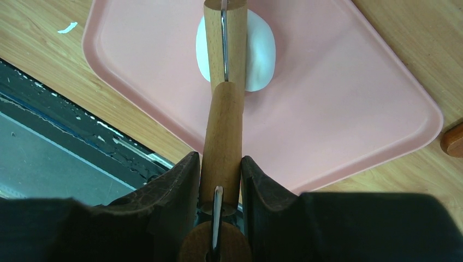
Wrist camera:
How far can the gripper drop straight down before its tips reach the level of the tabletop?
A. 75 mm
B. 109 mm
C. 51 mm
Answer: B
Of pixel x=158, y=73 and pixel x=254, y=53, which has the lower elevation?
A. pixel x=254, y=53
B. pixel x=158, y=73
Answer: B
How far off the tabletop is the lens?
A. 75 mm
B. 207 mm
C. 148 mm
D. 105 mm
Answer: B
